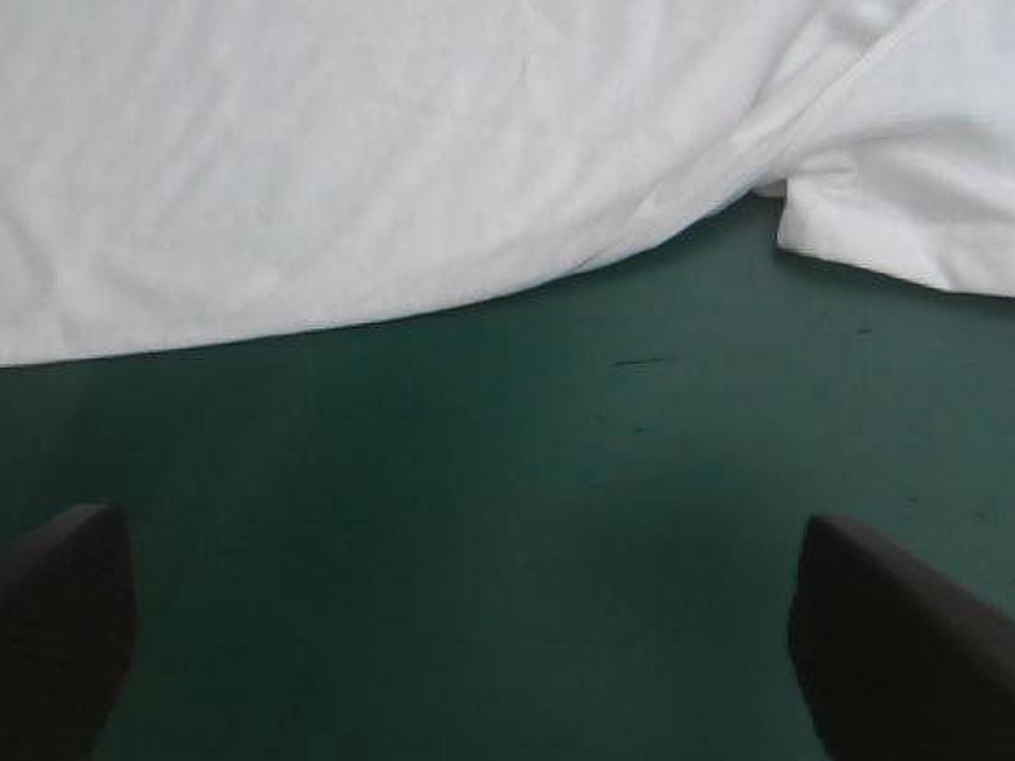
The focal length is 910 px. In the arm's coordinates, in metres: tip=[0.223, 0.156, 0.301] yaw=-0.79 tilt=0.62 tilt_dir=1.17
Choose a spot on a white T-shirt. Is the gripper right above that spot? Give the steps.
White T-shirt: at (153, 140)
Spot straight below the gripper: (613, 545)
Offset right in the image ≈ -0.201 m
Offset up in the image ≈ 0.174 m
Image right, in the arm's axes = (cos(yaw), sin(yaw)) = (cos(-0.79), sin(-0.79)) = (0.704, -0.710)
Image up, in the arm's axes = (-sin(yaw), cos(yaw)) = (0.710, 0.704)
Move = offset right × image right + offset up × image up = -0.201 × (0.704, -0.710) + 0.174 × (0.710, 0.704) = (-0.018, 0.265) m
New position = tip + move = (0.223, 0.156) + (-0.018, 0.265) = (0.205, 0.421) m
Distance to move = √((-0.018)² + 0.265²) = 0.266 m
Lined up (within 0.02 m)? 0.266 ≥ 0.02, so no
